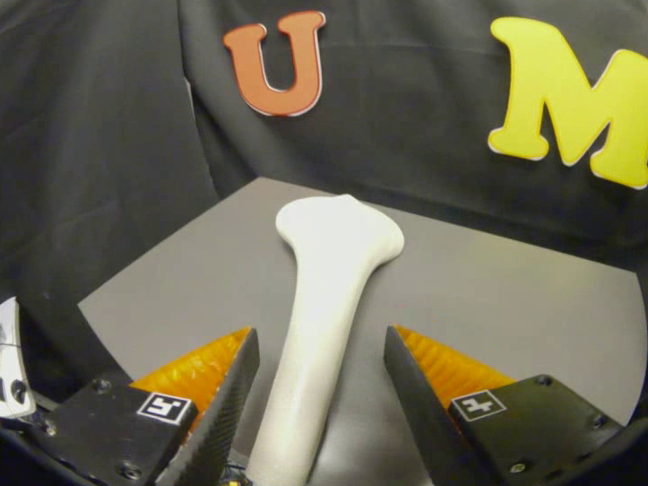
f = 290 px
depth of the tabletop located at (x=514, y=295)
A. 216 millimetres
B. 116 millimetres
A
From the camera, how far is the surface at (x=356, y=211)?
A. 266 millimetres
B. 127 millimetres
A
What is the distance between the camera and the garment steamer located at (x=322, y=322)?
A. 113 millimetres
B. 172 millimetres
B
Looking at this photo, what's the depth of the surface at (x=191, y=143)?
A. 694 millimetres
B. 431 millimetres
A
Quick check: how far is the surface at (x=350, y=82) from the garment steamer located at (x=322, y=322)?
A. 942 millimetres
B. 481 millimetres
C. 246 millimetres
B
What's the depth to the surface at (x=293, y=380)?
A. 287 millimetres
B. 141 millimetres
B
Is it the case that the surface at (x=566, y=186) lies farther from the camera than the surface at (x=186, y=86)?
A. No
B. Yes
A
